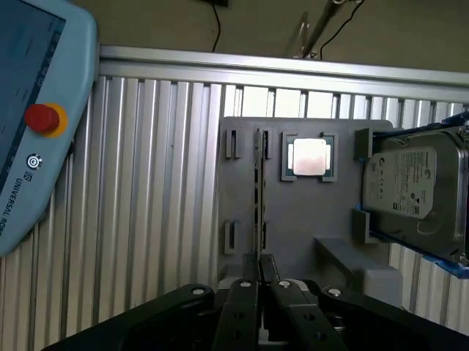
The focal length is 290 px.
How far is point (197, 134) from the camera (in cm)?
35.5
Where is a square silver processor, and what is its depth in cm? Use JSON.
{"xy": [310, 157], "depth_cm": 33.6}
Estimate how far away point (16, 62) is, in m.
0.316
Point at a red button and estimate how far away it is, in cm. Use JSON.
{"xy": [41, 118], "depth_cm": 29.7}
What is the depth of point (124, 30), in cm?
120.8
